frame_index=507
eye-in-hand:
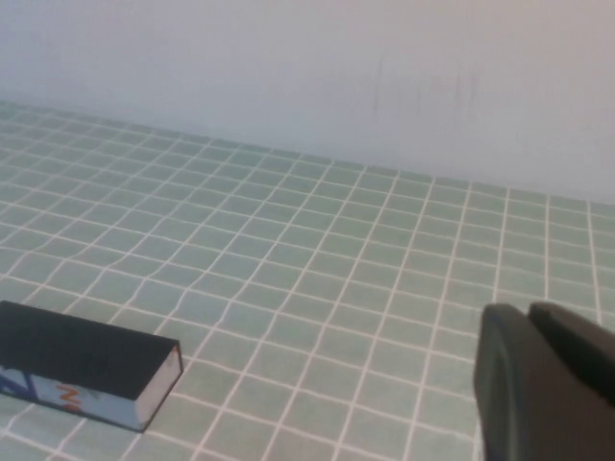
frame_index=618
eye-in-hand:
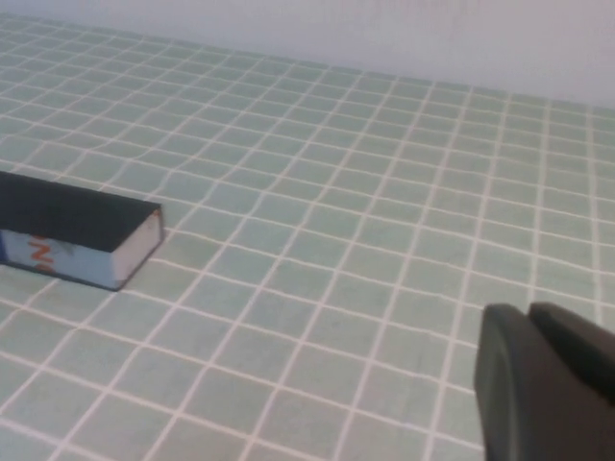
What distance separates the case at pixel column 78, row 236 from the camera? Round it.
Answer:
0.42 m
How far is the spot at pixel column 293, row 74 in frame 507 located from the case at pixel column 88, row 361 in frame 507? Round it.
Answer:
0.48 m
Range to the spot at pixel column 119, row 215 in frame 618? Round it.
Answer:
0.45 m
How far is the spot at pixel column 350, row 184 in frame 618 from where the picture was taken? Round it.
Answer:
0.60 m
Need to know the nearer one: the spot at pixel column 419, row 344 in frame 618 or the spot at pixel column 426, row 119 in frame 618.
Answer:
The spot at pixel column 419, row 344 in frame 618
